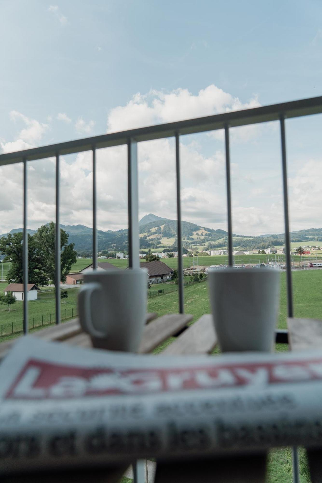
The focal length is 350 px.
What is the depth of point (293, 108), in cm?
94.0
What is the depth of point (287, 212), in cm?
96.3
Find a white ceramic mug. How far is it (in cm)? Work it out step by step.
Position in the image: (113, 308)
Edges: (113, 270), (113, 349)
Span in the image = 349 − 270 = 79 px
True span ≈ 10.3 cm
Distance from the camera = focal length × true span ÷ span in the image = 350 × 10.3 ÷ 79 = 45.6 cm
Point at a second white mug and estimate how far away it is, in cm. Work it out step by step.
Position in the image: (244, 307)
Edges: (242, 268), (248, 349)
Span in the image = √((248 − 242)² + (349 − 268)²) = 81 px
True span ≈ 10.1 cm
Distance from the camera = focal length × true span ÷ span in the image = 350 × 10.1 ÷ 81 = 43.6 cm
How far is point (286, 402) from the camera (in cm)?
29.5
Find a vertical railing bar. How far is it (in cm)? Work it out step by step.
Position in the image: (286, 218)
Edges: (281, 115), (290, 315)
Span in the image = √((290 − 281)² + (315 − 115)²) = 200 px
True span ≈ 55.3 cm
Distance from the camera = focal length × true span ÷ span in the image = 350 × 55.3 ÷ 200 = 96.8 cm
